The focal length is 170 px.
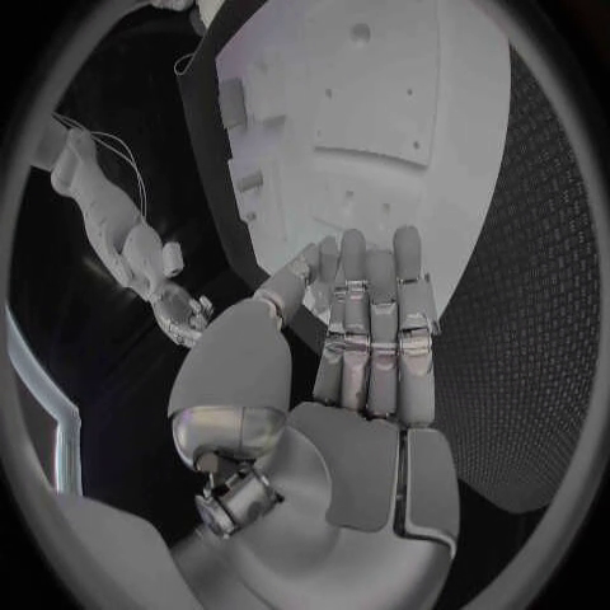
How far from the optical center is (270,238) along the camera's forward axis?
0.31 meters

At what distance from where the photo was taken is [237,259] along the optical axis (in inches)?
22.90

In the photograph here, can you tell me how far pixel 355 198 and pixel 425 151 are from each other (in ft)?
0.24

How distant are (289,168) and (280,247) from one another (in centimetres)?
12.8

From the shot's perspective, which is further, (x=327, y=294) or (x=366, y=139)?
(x=327, y=294)

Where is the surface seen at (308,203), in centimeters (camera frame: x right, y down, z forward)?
(0.1, -10.0, 19.8)

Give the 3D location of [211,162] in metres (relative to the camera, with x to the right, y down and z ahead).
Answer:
(-0.258, -0.310, 0.362)

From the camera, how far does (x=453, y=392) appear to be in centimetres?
15.9

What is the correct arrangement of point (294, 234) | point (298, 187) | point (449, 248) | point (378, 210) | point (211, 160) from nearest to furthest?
point (449, 248)
point (378, 210)
point (298, 187)
point (294, 234)
point (211, 160)

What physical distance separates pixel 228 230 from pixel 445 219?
56.4cm

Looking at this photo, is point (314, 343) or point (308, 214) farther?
point (314, 343)

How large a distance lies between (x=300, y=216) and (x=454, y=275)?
0.19 metres

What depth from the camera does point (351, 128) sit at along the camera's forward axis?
0.364ft

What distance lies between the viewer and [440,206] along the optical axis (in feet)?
0.32

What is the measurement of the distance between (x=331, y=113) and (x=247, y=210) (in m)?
0.24

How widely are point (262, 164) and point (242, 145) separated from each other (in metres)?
0.08

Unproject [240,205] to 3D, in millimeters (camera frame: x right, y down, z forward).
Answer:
(-136, -164, 316)

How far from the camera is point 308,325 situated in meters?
0.39

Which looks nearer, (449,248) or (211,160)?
(449,248)

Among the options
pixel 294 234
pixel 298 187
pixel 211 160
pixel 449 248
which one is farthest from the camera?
pixel 211 160

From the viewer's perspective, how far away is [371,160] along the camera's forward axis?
12.0 cm

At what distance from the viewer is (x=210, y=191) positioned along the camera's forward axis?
0.47 meters

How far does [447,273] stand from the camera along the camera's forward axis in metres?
0.12
